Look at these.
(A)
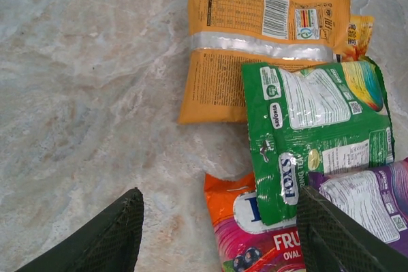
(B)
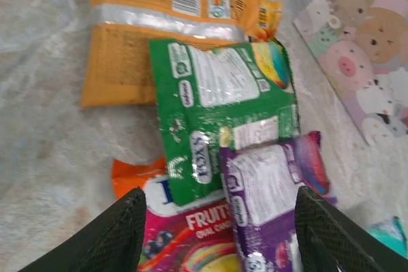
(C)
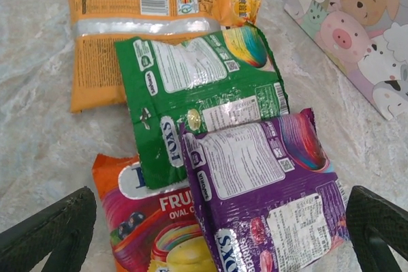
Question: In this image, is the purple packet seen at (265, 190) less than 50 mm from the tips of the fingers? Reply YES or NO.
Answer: NO

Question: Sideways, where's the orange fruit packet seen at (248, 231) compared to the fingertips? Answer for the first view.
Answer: It's 24 mm right.

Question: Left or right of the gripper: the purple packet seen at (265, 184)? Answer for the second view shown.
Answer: Right, no doubt.

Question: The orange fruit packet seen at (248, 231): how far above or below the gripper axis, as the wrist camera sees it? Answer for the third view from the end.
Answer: Move 110 mm down.

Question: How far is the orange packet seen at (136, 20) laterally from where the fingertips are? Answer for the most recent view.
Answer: My estimate is 84 mm left.

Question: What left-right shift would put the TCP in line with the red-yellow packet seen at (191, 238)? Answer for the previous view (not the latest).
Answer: Roughly 21 mm left.

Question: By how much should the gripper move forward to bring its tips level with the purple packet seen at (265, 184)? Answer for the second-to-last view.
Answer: Estimated 97 mm.

